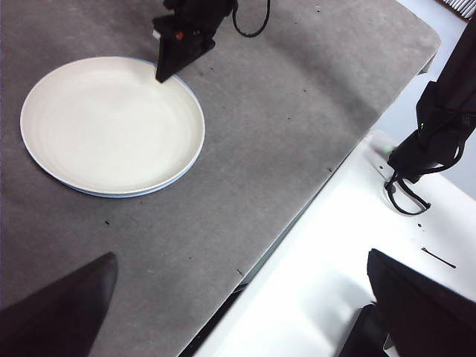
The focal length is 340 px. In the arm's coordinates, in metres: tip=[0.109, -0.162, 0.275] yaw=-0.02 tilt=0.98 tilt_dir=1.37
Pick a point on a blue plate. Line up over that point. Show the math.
Blue plate: pixel (111, 193)
Going straight down, the gripper lands at: (177, 355)
Gap right in the picture ≈ -0.091 m
Gap up in the picture ≈ 0.157 m
Picture right, in the arm's axes = (cos(yaw), sin(yaw)) = (cos(-0.02), sin(-0.02)) = (1.000, -0.020)
Picture up, in the arm's axes = (-sin(yaw), cos(yaw)) = (0.020, 1.000)
Move = gap right × picture right + gap up × picture up = -0.091 × (1.000, -0.020) + 0.157 × (0.020, 1.000) = (-0.088, 0.159) m
Target = tip + move = (0.109, -0.162) + (-0.088, 0.159) = (0.021, -0.003) m
Distance to move = √((-0.088)² + 0.159²) = 0.182 m
Lined up to begin with (within 0.02 m)? 0.182 ≥ 0.02, so no
